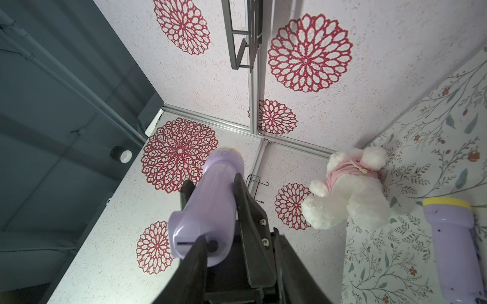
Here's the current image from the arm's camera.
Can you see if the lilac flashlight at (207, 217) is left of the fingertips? Yes.
